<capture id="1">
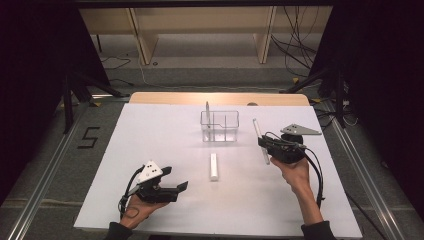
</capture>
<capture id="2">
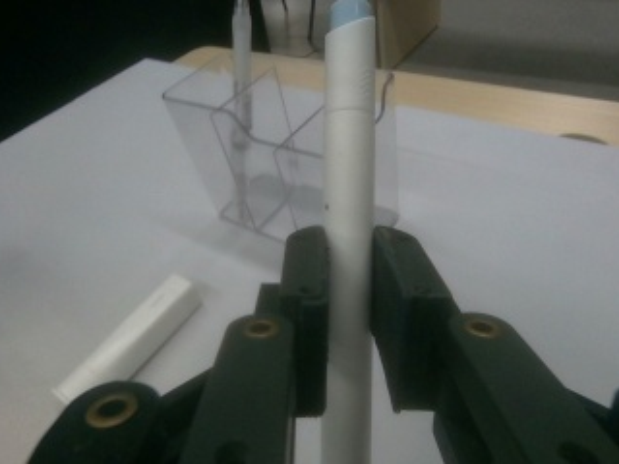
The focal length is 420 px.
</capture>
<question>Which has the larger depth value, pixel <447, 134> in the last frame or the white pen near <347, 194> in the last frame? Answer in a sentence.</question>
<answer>Of pixel <447, 134> in the last frame and the white pen near <347, 194> in the last frame, the one with the larger depth is pixel <447, 134> in the last frame.</answer>
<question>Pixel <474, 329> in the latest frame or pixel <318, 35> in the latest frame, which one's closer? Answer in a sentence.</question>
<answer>Of pixel <318, 35> in the latest frame and pixel <474, 329> in the latest frame, the lower depth value goes to pixel <474, 329> in the latest frame.</answer>
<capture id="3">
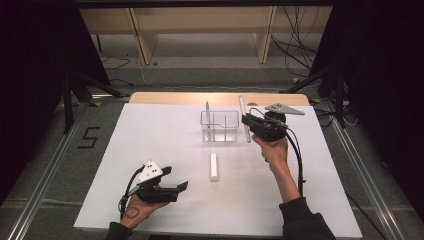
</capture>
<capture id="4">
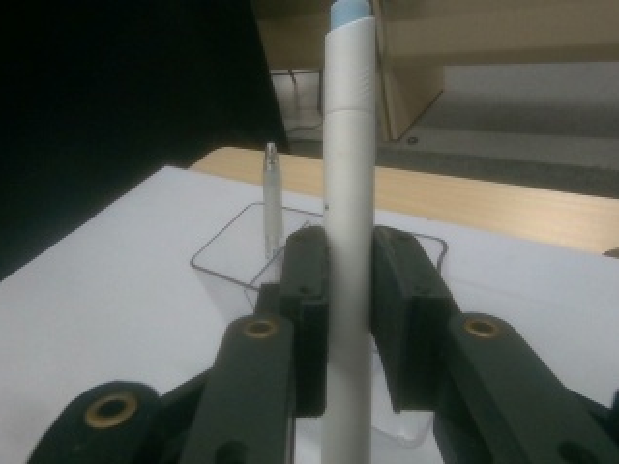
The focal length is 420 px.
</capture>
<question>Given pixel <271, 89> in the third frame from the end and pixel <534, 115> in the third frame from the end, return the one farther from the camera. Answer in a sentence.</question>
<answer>Between pixel <271, 89> in the third frame from the end and pixel <534, 115> in the third frame from the end, the more distant from the lens is pixel <534, 115> in the third frame from the end.</answer>
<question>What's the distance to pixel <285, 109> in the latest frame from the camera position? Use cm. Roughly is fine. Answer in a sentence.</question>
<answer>Pixel <285, 109> in the latest frame sits 242 cm from the camera.</answer>
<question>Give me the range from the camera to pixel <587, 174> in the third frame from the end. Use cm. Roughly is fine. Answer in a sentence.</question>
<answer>From the lens, pixel <587, 174> in the third frame from the end is about 29 cm away.</answer>
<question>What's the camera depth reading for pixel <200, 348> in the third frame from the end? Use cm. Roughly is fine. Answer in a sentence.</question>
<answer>Along the camera's viewing axis, pixel <200, 348> in the third frame from the end is 24 cm out.</answer>
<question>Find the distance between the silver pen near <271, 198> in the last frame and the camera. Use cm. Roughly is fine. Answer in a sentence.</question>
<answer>The silver pen near <271, 198> in the last frame lies at roughly 25 cm from the camera.</answer>
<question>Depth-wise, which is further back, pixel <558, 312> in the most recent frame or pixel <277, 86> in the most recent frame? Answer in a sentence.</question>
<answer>For pixel <558, 312> in the most recent frame versus pixel <277, 86> in the most recent frame, the deeper object is pixel <277, 86> in the most recent frame.</answer>
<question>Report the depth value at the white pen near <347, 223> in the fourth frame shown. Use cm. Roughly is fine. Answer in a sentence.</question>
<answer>The z-distance from the camera to the white pen near <347, 223> in the fourth frame shown is 9 cm.</answer>
